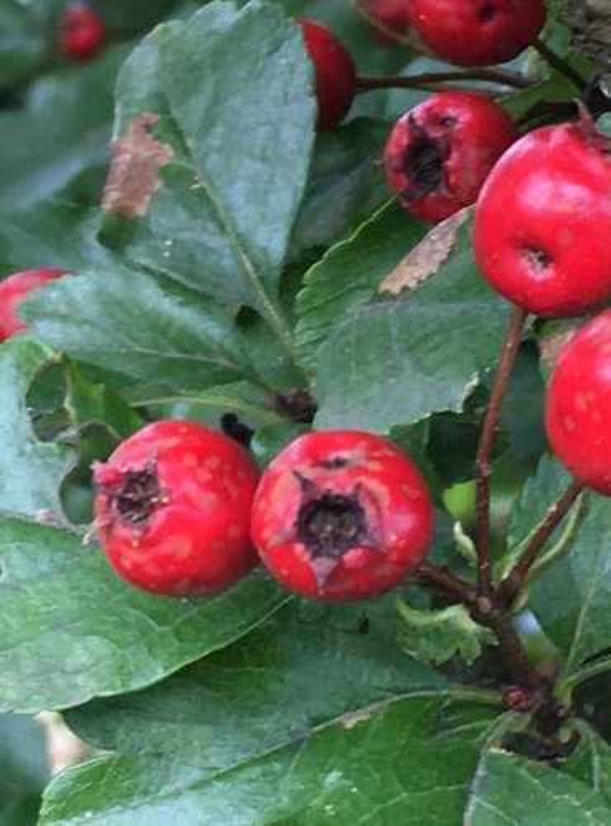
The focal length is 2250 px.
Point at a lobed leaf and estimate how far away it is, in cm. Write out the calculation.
Pixel: (412, 349)
Edge pixels: (316, 423), (491, 289)
Span in the image = sqrt((491 - 316)^2 + (423 - 289)^2) = 220 px
Actual span ≈ 1.4 cm
Distance = focal length * actual span / span in the image = 2250 * 1.4 / 220 = 14.3 cm
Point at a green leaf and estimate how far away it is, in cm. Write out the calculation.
Pixel: (139, 327)
Edge pixels: (28, 298), (246, 357)
Span in the image = sqrt((246 - 28)^2 + (357 - 298)^2) = 226 px
Actual span ≈ 1.7 cm
Distance = focal length * actual span / span in the image = 2250 * 1.7 / 226 = 16.9 cm
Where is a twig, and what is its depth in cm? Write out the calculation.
Pixel: (486, 453)
Edge pixels: (479, 595), (519, 308)
Span in the image = sqrt((519 - 479)^2 + (595 - 308)^2) = 290 px
Actual span ≈ 1.8 cm
Distance = focal length * actual span / span in the image = 2250 * 1.8 / 290 = 14.0 cm
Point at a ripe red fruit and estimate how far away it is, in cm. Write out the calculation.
Pixel: (342, 516)
Edge pixels: (253, 519), (431, 512)
Span in the image = sqrt((431 - 253)^2 + (519 - 512)^2) = 178 px
Actual span ≈ 1.0 cm
Distance = focal length * actual span / span in the image = 2250 * 1.0 / 178 = 12.6 cm
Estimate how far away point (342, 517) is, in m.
0.131
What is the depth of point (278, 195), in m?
0.167
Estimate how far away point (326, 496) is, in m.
0.130
